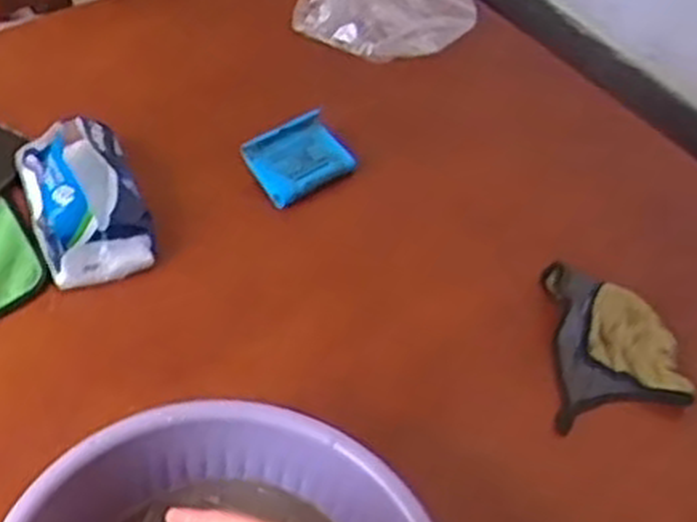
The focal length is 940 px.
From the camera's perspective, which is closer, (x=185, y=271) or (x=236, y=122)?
(x=185, y=271)

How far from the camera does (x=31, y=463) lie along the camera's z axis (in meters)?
0.735

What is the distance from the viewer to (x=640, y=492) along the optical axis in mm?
773

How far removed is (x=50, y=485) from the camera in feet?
1.974

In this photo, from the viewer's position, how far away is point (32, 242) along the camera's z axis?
0.854 metres

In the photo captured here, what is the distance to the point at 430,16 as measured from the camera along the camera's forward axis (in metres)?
1.141

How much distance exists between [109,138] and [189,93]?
0.215 metres

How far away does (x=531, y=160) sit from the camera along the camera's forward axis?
0.973 meters

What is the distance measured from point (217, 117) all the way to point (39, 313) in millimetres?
409

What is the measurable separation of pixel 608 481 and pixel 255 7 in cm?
68.8

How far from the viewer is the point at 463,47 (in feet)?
3.576

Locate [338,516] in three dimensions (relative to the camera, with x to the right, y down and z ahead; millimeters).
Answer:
(-7, 188, 689)

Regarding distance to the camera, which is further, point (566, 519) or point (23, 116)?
point (23, 116)

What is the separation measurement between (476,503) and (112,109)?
2.112 ft

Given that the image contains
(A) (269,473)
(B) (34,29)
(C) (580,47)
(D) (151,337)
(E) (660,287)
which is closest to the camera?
(A) (269,473)

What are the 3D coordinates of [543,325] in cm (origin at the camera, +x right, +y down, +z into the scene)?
(17.6, 5.9, 86.6)

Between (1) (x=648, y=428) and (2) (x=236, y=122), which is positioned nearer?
(1) (x=648, y=428)

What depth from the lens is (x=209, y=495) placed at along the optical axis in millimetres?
688

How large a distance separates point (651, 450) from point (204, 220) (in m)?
0.444

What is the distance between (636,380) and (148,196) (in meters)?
0.472

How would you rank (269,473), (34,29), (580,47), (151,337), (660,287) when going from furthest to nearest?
(580,47) → (34,29) → (660,287) → (151,337) → (269,473)

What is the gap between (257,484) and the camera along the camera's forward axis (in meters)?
0.696

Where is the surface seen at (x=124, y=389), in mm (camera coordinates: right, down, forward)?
(-189, 109, 777)
